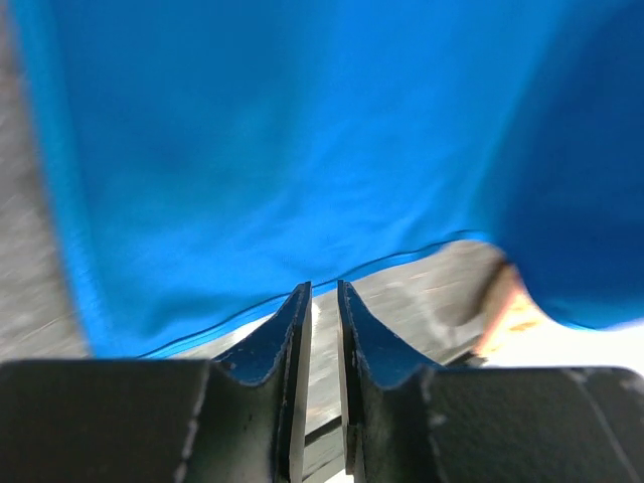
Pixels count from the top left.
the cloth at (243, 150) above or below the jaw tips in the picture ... Above.
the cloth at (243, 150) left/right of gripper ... Left.
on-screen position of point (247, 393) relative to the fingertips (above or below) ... Below.
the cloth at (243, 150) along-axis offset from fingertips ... 4.9 centimeters.
